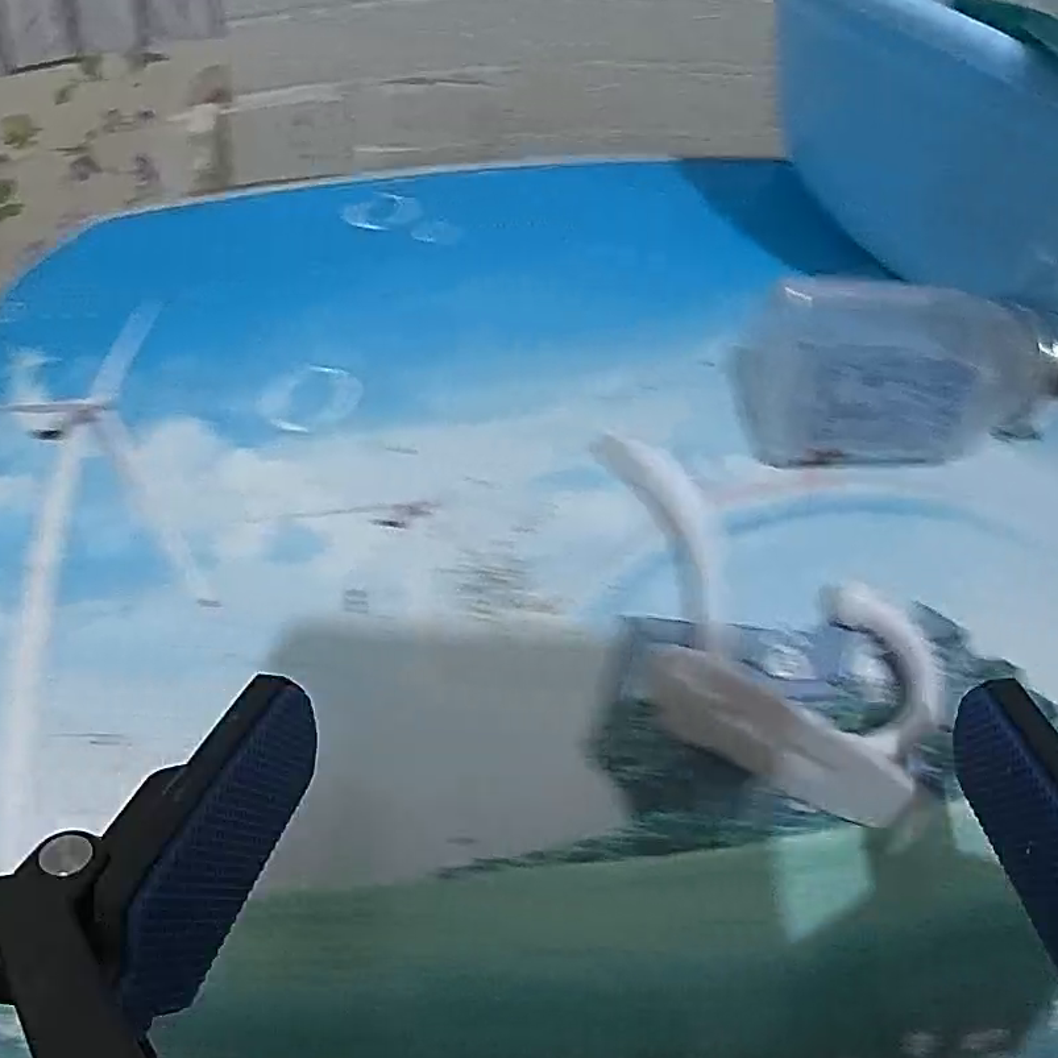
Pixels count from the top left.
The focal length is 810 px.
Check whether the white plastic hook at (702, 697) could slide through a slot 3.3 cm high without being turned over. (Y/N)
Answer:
Y
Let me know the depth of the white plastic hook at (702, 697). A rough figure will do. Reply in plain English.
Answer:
The white plastic hook at (702, 697) is at a depth of 13 cm.
